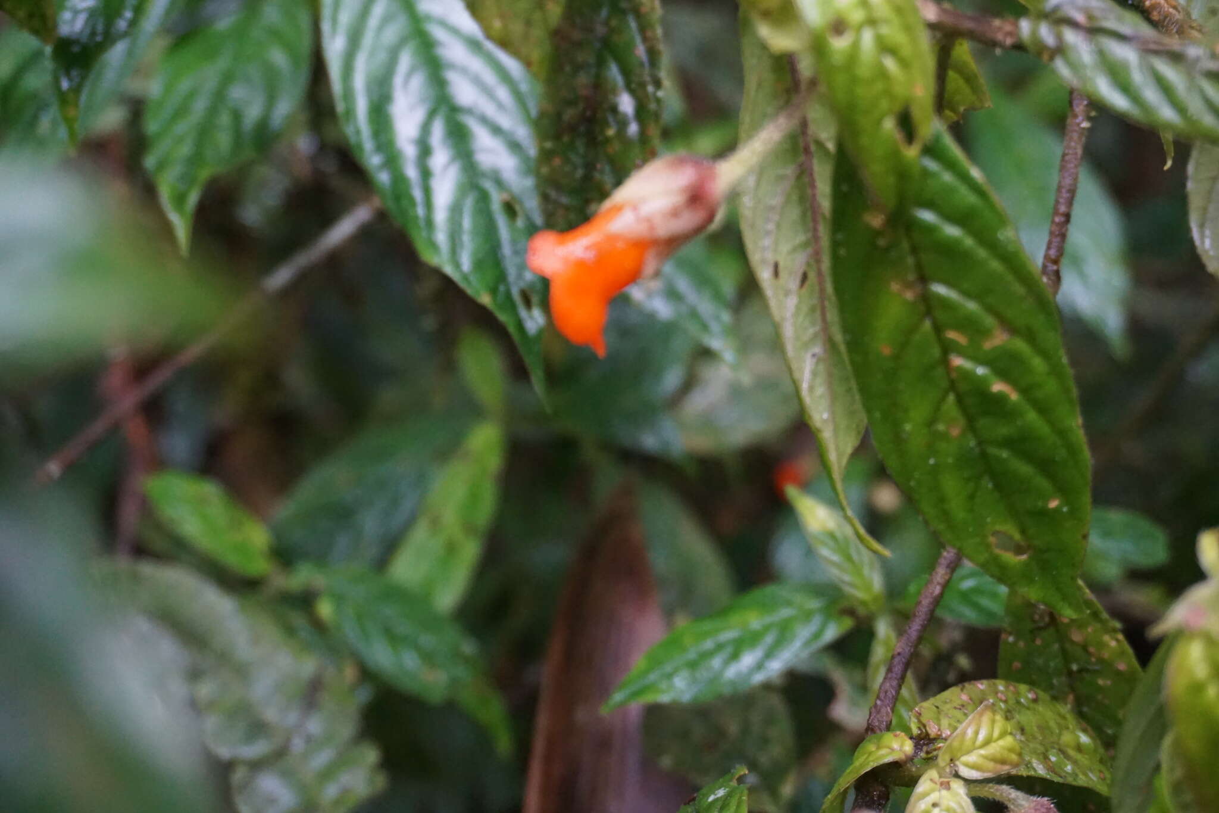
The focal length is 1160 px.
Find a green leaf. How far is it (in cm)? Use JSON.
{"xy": [799, 256], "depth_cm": 15.4}
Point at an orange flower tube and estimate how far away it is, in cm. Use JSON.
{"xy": [638, 230], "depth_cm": 14.6}
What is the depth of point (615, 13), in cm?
18.1
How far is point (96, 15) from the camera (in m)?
0.182
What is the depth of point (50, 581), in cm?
15.1
